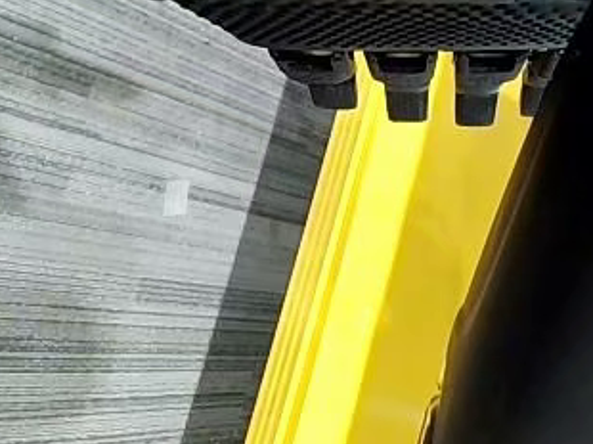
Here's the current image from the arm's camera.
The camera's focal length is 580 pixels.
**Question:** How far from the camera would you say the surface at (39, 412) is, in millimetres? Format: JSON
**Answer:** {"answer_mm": 704}

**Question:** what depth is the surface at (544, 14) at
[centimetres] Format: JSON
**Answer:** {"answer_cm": 7.6}

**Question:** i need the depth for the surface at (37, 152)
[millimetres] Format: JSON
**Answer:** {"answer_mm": 635}

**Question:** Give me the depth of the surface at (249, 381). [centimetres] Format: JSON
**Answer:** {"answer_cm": 85.5}

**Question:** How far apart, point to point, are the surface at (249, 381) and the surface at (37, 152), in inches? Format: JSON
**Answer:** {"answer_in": 15.8}

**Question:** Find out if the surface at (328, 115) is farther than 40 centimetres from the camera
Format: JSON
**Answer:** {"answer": true}

